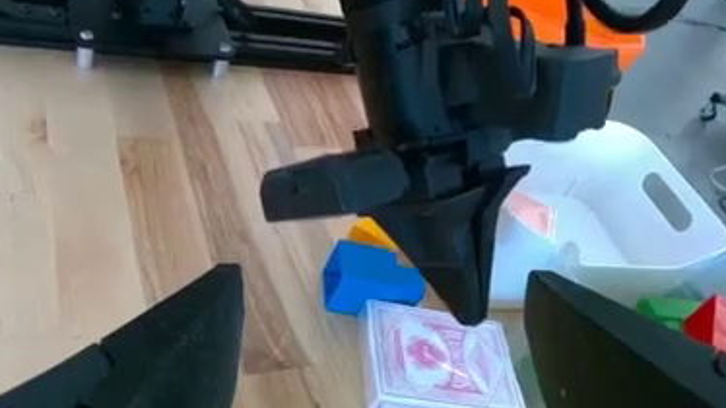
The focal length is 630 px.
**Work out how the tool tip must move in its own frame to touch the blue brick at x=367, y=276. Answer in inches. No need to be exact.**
right: 1 inch, down: 5 inches, forward: 9 inches

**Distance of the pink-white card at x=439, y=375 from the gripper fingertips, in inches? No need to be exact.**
10 inches

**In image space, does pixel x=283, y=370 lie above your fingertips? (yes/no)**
no

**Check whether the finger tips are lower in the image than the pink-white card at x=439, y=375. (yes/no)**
no

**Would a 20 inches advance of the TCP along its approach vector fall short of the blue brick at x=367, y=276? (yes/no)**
no

